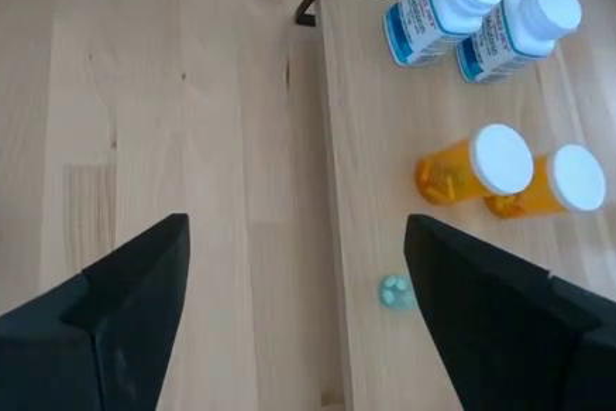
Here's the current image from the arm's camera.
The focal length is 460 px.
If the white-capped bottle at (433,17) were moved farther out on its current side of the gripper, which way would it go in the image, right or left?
right
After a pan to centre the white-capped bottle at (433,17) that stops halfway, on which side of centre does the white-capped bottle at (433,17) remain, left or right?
right
